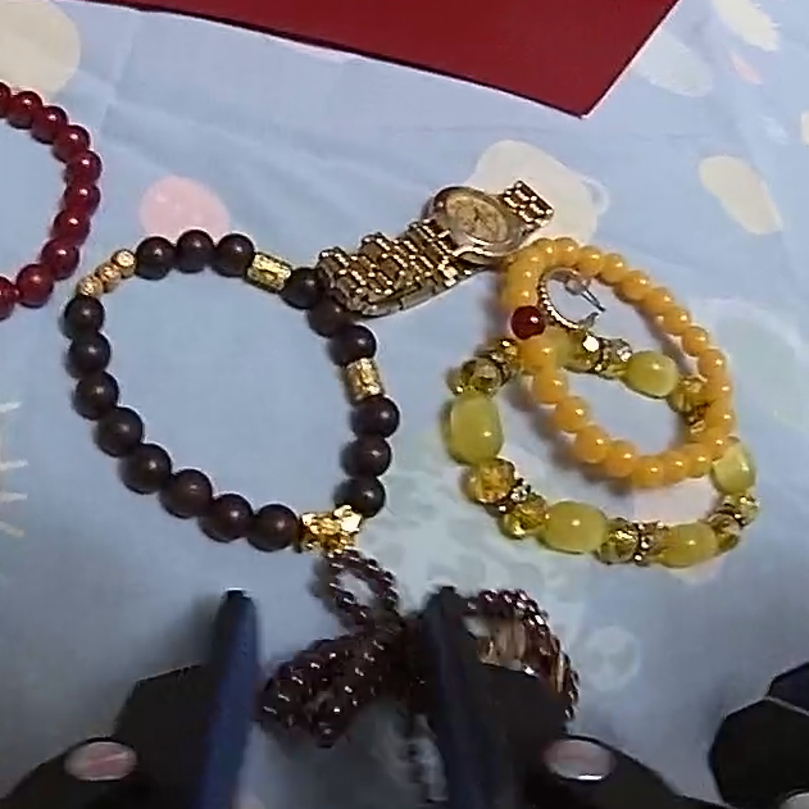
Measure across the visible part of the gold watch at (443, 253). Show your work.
Actual span: about 1.8 cm
Edges: (423, 211), (457, 282)
Apparent span = sqrt((457 - 423)^2 + (282 - 211)^2) = 79 px
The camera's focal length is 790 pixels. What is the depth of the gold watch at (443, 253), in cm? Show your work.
Distance from the camera = focal length * actual span / apparent span = 790 * 1.8 / 79 = 18.0 cm
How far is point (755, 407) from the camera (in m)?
0.188
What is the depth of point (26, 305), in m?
0.139
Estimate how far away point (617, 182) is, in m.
0.208
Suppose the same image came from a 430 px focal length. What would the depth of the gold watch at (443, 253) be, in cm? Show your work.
Distance from the camera = focal length * actual span / apparent span = 430 * 1.8 / 79 = 9.8 cm
